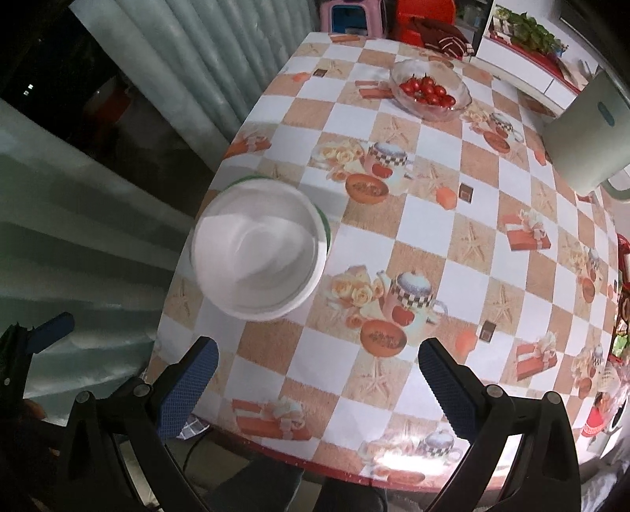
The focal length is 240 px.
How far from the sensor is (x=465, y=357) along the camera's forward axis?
233 mm

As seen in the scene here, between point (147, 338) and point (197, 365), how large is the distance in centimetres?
74.2

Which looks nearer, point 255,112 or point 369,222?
point 369,222

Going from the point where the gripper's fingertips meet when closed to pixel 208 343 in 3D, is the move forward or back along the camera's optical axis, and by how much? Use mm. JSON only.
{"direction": "back", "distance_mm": 31}

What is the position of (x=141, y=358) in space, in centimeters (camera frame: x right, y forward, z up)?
(-59.3, 61.8, -30.2)

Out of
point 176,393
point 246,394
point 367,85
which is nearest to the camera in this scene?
point 176,393

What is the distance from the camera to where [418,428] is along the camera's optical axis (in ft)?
0.74

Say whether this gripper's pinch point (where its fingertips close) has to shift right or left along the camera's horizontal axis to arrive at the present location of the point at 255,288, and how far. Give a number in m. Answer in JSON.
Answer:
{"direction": "left", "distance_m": 0.066}

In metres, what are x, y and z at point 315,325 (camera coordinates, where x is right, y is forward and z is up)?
(-0.002, 0.263, -0.063)

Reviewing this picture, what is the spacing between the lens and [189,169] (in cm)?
94.2

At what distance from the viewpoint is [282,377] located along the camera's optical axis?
10.11 inches

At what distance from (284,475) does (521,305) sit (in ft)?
1.59

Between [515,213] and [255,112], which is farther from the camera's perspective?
[255,112]

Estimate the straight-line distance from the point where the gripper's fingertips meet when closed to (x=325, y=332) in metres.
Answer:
0.14

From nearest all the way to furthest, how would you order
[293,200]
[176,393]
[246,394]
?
[176,393]
[293,200]
[246,394]

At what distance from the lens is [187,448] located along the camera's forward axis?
55.7cm

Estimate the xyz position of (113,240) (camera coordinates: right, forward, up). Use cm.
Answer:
(-49.1, 43.0, 6.7)

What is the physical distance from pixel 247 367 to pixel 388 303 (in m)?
0.18

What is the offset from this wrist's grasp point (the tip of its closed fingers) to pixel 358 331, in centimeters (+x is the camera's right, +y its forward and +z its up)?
(4.3, 12.7, -3.2)

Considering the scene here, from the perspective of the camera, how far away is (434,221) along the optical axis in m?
0.26

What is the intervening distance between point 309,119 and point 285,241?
196 millimetres

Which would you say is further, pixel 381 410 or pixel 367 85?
pixel 367 85

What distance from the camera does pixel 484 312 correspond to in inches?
9.35

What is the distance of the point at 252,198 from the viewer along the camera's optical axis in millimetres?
232

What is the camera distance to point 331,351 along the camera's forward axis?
25.6 centimetres

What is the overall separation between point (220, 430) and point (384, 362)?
0.23 m

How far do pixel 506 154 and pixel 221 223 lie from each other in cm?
41.4
